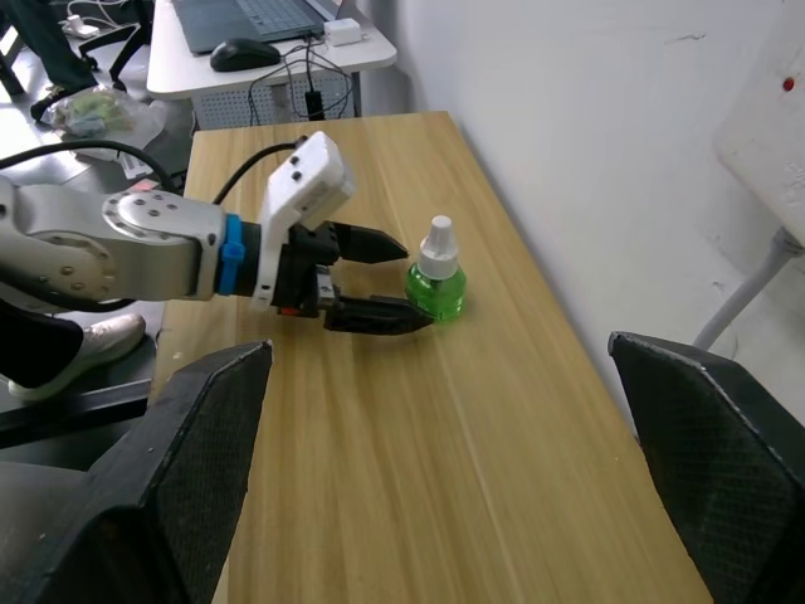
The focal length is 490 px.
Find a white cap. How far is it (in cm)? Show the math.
Pixel: (437, 263)
Edges: (437, 217), (437, 279)
Size in pixels = 279 − 217 = 62 px
Physical size ≈ 4.5 cm
Distance from the camera = focal length × physical size ÷ size in pixels = 490 × 4.5 ÷ 62 = 35.6 cm
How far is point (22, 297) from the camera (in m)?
0.270
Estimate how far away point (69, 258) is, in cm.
26.4
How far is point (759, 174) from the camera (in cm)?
19.4
